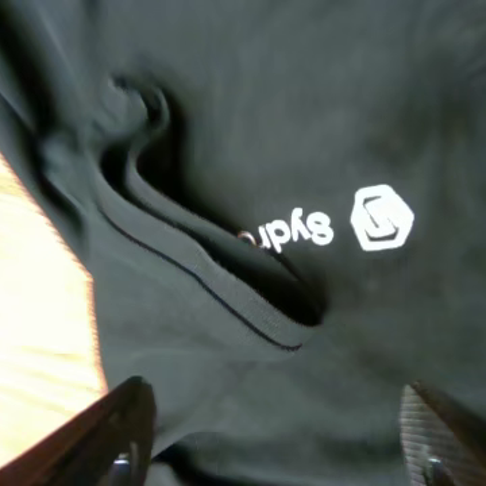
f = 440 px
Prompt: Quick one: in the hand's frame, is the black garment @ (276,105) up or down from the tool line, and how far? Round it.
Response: up by 5 cm

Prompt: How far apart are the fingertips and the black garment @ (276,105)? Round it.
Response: 11 cm

